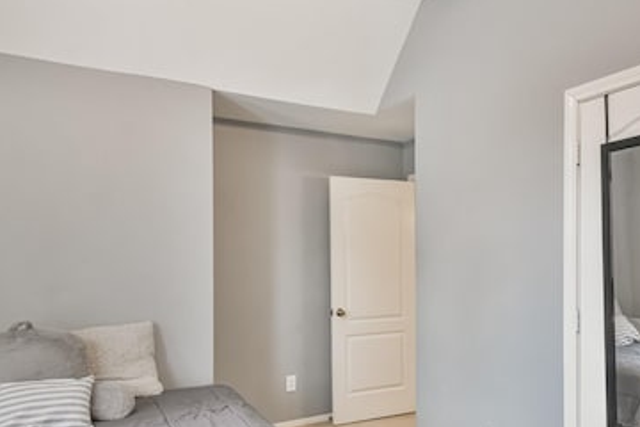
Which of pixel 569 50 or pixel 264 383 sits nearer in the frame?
pixel 569 50

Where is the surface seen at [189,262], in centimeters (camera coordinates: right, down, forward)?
(-78, 31, 306)

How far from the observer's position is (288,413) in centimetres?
379

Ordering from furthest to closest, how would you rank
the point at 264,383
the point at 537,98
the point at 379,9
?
the point at 264,383, the point at 379,9, the point at 537,98

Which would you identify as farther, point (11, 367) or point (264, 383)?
point (264, 383)

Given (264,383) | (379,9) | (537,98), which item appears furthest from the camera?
(264,383)

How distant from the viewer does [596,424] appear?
1.92m

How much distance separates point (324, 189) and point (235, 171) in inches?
28.7

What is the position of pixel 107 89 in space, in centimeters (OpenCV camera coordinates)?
(-117, -67, 296)

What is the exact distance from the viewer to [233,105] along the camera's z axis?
3479mm

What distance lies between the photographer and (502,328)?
2427mm

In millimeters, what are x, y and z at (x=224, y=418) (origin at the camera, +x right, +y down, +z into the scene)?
(-417, 918, 2177)

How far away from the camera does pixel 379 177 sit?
4358mm

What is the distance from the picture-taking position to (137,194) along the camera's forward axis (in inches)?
117

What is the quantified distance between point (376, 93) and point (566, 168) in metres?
1.71

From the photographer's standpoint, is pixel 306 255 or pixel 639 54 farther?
pixel 306 255

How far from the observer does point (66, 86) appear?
2870mm

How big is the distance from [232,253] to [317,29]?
1.64m

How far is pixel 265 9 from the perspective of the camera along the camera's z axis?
298cm

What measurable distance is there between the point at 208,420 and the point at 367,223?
2.19 metres

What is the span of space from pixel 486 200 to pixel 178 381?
2.05 metres

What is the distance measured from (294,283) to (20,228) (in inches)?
73.5

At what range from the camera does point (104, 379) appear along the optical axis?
258 cm
